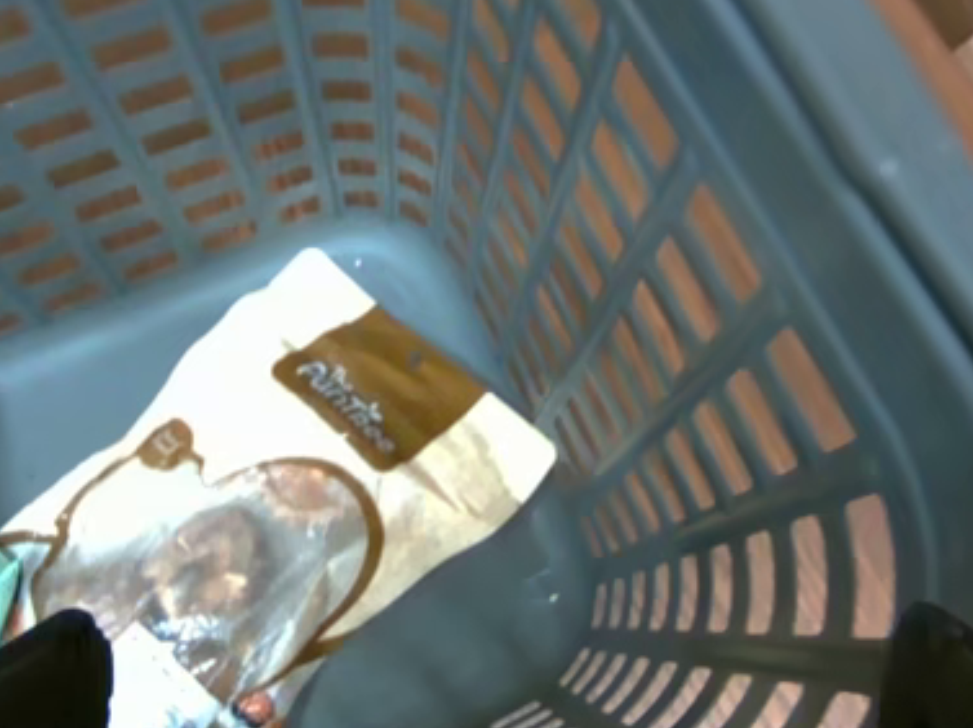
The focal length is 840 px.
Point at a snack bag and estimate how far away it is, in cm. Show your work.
Location: (321, 463)
Edges: (126, 435), (339, 639)
Size in pixels = √((339 - 126)² + (639 - 435)²) = 295 px
Physical size ≈ 12.0 cm
Depth = focal length · physical size / size in pixels = 840 · 12.0 / 295 = 34.2 cm
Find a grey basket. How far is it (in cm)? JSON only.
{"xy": [21, 112], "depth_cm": 26.1}
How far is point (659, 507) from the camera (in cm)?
24.6
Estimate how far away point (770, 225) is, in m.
0.149
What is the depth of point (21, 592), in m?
0.320
